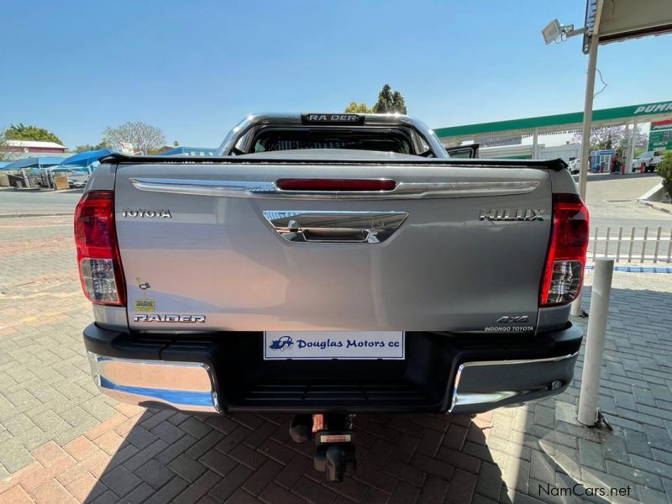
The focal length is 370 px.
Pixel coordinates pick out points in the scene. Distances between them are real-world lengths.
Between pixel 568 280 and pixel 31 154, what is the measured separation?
82.5 m

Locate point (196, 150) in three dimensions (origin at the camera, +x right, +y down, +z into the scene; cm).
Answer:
(-929, -673, 2450)

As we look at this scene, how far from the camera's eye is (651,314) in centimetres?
437

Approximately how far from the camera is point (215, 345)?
155 centimetres

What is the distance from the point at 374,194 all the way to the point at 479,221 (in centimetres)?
44

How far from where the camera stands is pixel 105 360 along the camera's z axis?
5.22ft

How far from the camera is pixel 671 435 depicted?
7.70ft

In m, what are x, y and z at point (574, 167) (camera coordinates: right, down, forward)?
(19.92, -7.04, 30.73)

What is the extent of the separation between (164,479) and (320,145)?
9.72 ft

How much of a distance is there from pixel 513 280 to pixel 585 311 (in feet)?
12.6

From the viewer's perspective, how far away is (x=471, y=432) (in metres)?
2.42

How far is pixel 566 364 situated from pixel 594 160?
53.4 meters

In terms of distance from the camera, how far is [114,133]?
150 ft

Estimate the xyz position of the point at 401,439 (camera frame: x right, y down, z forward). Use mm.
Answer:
(415, 1198, 2352)

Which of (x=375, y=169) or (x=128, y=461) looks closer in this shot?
(x=375, y=169)

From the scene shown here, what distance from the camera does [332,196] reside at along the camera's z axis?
1489mm

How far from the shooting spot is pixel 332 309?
61.6 inches

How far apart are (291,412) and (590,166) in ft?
168

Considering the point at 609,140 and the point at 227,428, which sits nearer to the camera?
the point at 227,428

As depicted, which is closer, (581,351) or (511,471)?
(511,471)

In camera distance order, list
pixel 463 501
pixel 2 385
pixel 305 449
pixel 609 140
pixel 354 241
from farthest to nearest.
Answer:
pixel 609 140 → pixel 2 385 → pixel 305 449 → pixel 463 501 → pixel 354 241

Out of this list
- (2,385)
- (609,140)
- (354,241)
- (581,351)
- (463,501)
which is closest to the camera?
(354,241)

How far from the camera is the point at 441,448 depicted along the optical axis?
227cm
